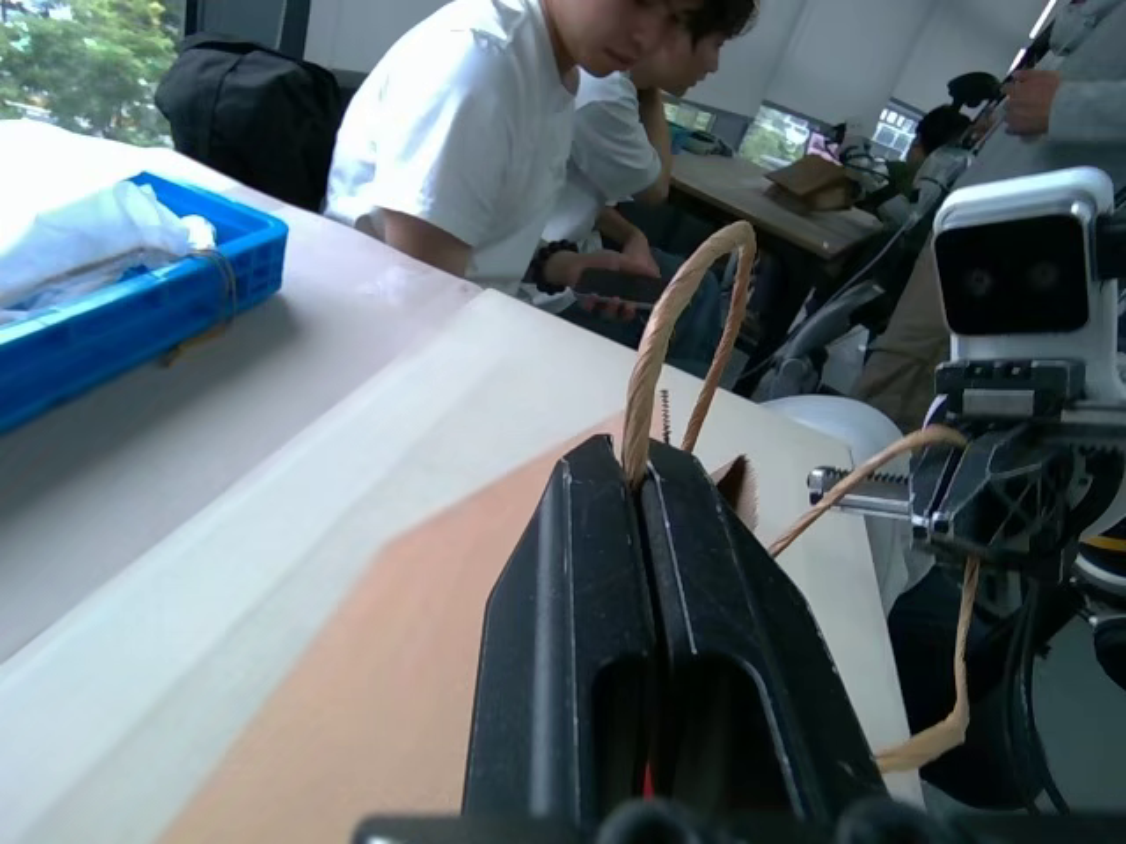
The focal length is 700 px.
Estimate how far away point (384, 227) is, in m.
0.81
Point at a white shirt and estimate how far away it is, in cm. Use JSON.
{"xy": [467, 130], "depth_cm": 75.8}
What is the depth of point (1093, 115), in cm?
100.3
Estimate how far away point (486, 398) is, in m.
0.52
